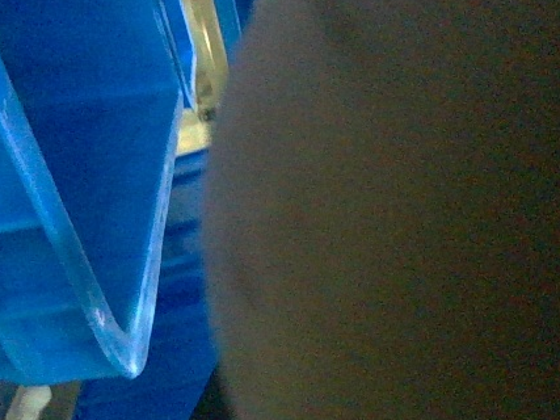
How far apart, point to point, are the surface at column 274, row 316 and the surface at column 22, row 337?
0.113 m

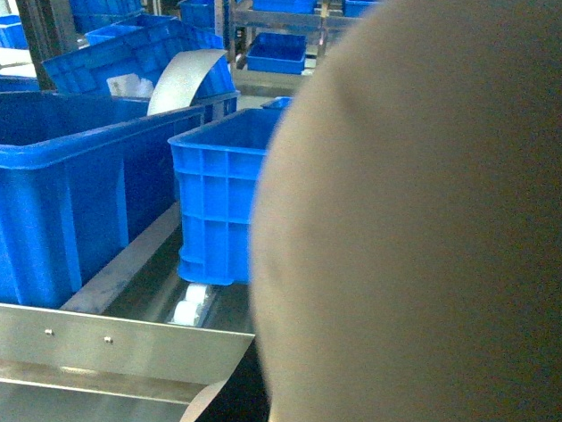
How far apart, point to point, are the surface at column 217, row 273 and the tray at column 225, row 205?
0.086 m

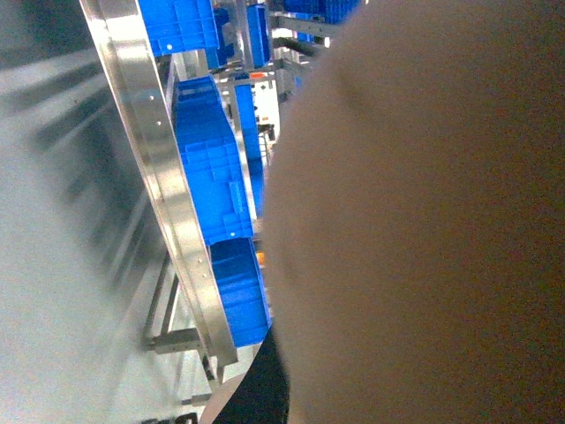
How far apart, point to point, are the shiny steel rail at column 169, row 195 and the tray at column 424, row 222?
0.903 m

